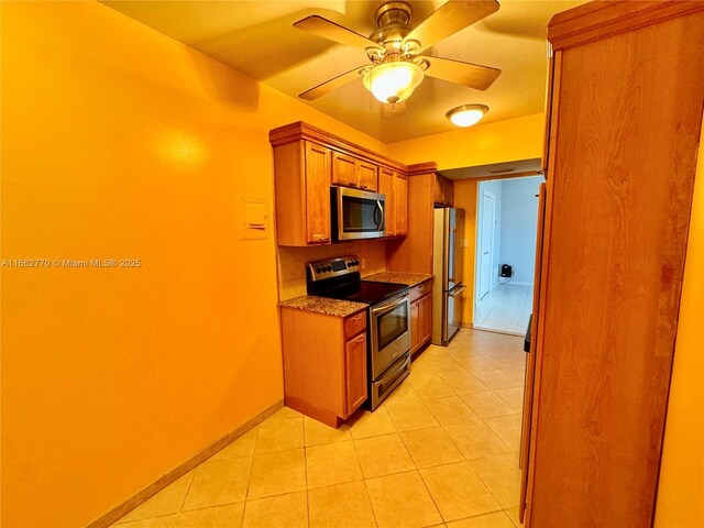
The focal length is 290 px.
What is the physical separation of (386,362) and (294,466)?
3.35ft

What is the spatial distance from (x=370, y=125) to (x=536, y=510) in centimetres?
323

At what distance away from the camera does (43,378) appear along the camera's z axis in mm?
1284

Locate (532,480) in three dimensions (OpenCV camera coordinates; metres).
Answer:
(0.72, 0.86, 1.16)

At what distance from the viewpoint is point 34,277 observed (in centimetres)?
125

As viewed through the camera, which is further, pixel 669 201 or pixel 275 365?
pixel 275 365

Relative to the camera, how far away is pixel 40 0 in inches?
48.3

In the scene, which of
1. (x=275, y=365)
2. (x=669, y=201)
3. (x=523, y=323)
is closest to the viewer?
(x=669, y=201)

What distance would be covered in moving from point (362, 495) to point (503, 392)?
5.33 feet

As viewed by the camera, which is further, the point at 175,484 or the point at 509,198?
the point at 509,198

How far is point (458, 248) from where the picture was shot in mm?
3898

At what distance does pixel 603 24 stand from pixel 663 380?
1125 millimetres

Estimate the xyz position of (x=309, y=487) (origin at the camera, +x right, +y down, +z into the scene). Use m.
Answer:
(-0.24, 1.29, 1.68)

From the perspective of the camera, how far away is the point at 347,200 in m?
2.48

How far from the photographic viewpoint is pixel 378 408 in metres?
2.42

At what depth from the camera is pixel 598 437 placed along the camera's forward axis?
104 centimetres

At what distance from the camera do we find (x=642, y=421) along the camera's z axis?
0.97m

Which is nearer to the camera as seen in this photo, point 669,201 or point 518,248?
point 669,201

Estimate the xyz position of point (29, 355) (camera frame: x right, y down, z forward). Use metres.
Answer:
(-1.37, 0.39, 1.24)

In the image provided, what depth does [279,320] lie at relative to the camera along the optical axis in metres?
2.40

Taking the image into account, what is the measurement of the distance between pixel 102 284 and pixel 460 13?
1970mm

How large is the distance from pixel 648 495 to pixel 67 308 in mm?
2389

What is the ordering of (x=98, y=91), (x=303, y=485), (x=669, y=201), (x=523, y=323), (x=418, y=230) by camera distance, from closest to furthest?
(x=669, y=201) → (x=98, y=91) → (x=303, y=485) → (x=418, y=230) → (x=523, y=323)
